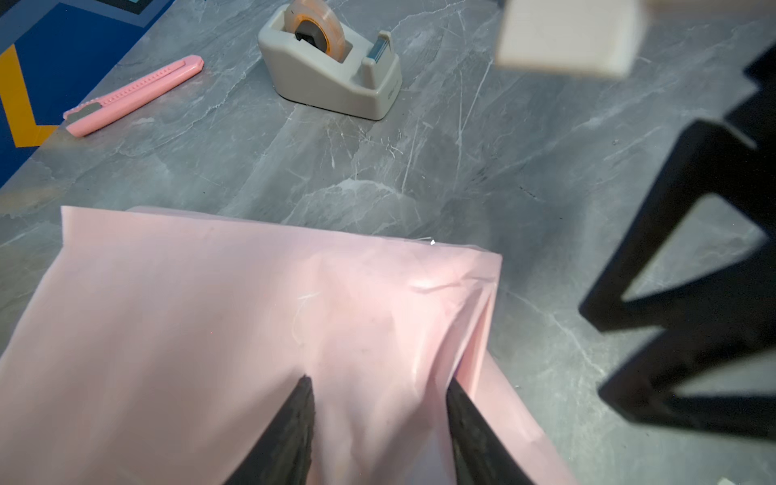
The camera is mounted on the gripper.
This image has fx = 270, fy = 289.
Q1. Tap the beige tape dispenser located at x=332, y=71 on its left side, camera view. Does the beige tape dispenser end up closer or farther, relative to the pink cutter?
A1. farther

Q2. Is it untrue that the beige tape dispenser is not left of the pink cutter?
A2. no

